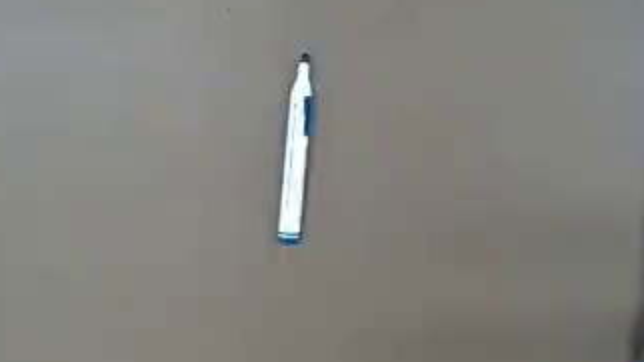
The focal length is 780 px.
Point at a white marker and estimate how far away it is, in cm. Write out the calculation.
Position in the image: (301, 93)
Edge pixels: (288, 243), (306, 54)
Size in pixels = sqrt((306 - 288)^2 + (243 - 54)^2) = 190 px
True size: about 13.7 cm
Depth = focal length * true size / size in pixels = 780 * 13.7 / 190 = 56.2 cm
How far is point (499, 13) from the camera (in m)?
0.551
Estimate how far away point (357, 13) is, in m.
0.554
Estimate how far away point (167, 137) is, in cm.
57.2
